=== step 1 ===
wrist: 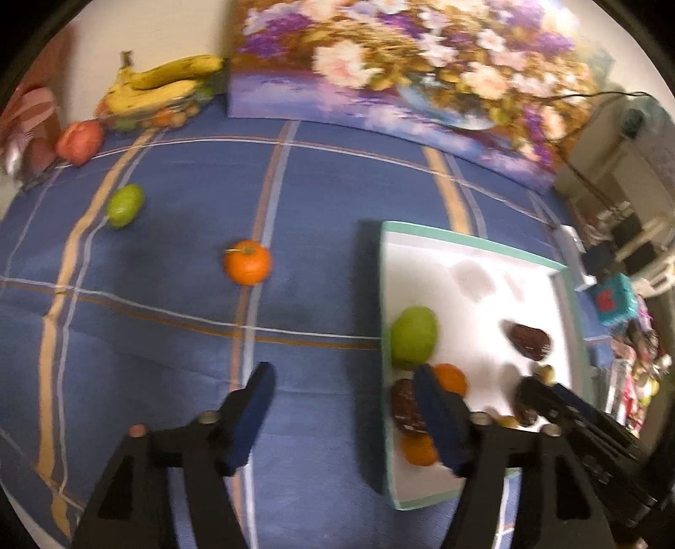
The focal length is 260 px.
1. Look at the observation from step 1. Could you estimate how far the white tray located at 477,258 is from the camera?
256 millimetres
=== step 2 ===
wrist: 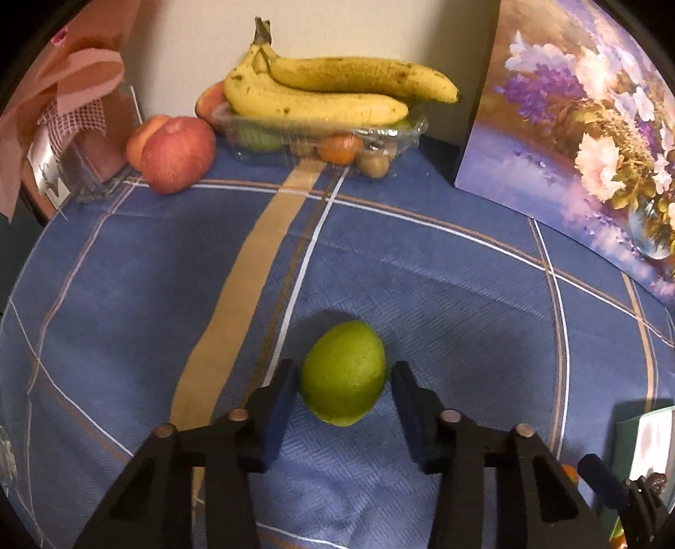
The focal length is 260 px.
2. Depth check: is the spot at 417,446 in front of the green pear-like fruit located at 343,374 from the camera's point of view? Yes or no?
yes
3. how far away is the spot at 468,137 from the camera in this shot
174 millimetres
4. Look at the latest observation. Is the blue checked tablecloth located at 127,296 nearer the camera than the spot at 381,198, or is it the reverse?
the blue checked tablecloth located at 127,296
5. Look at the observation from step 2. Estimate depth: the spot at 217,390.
120 millimetres
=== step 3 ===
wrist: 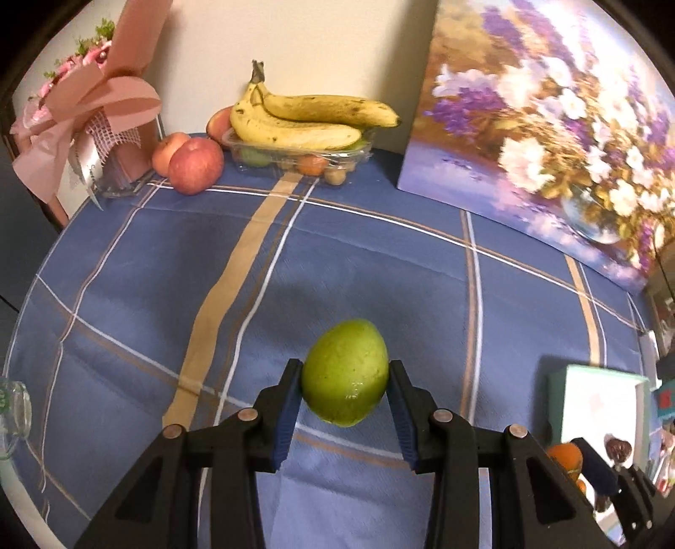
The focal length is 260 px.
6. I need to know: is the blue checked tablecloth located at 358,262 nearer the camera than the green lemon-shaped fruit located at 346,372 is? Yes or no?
no
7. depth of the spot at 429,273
243 millimetres
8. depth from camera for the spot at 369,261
243 millimetres
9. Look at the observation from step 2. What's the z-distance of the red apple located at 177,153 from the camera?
161 millimetres
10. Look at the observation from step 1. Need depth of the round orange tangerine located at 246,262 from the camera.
179 millimetres
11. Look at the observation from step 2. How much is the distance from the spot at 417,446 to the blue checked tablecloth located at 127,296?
201 millimetres
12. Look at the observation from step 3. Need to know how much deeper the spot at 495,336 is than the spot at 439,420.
143 millimetres
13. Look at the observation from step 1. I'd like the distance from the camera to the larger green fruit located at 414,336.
172 millimetres
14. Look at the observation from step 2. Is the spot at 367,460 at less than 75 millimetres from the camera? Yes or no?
no
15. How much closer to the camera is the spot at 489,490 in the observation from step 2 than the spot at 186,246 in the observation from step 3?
138 millimetres
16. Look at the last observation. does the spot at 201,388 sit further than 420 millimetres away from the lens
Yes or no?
no
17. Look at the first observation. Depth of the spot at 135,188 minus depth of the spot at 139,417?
46 millimetres
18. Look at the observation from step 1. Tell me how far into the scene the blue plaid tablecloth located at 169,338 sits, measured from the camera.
168 millimetres
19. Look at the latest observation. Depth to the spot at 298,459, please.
159 millimetres
